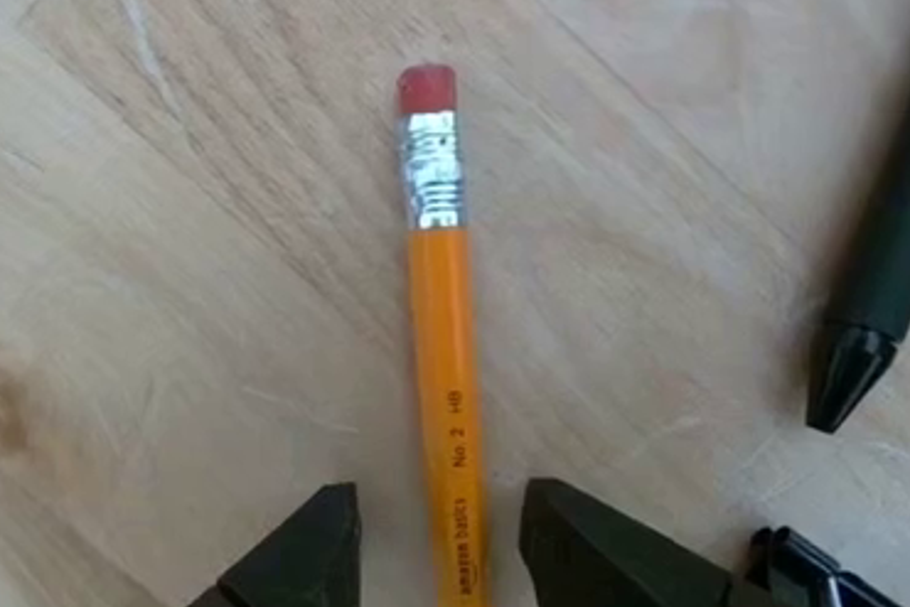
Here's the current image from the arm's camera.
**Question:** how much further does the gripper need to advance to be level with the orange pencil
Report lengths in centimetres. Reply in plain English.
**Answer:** Along the gripper's pointing direction, the orange pencil lies ahead of the fingertips by 0.8 cm.

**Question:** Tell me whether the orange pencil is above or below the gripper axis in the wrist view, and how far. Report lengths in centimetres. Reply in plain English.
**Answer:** According to the wrist camera, the orange pencil sits relative to the claw's center line at 5.4 cm up.

